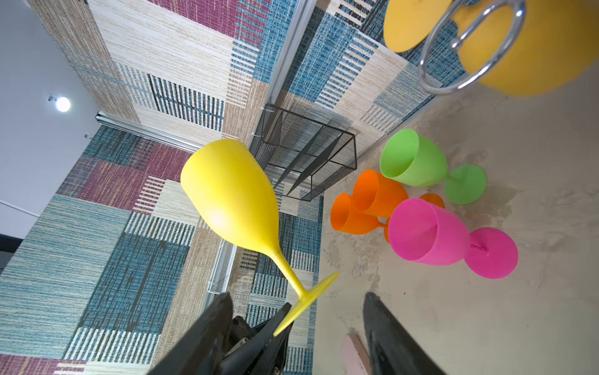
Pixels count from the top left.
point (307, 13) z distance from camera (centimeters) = 38.7
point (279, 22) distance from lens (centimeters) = 45.4
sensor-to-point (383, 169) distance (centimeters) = 39.0
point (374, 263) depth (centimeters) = 57.9
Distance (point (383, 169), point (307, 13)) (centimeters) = 30.2
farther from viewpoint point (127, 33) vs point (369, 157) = point (369, 157)
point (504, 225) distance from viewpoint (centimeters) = 33.6
